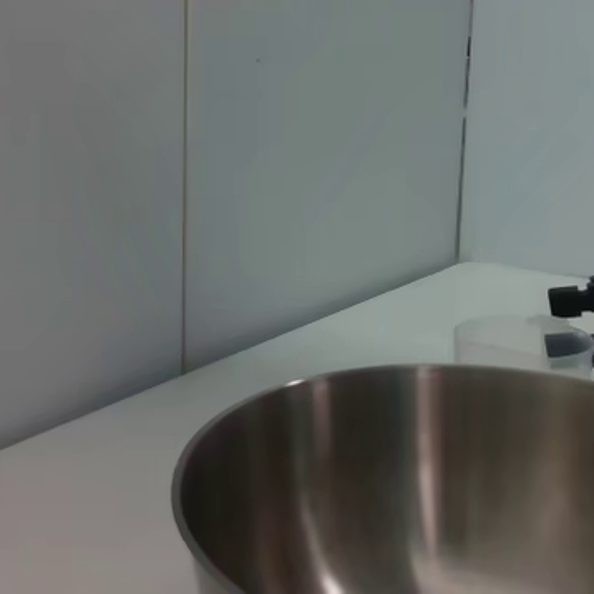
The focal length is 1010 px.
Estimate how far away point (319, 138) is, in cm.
79.0
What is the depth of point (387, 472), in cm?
43.5
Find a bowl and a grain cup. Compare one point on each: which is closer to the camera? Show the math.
Bowl: pixel (500, 478), depth ≈ 43.7 cm
Grain cup: pixel (500, 339), depth ≈ 54.6 cm
Comparison: 43.7 < 54.6
Closer to the camera: bowl
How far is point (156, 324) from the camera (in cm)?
67.3
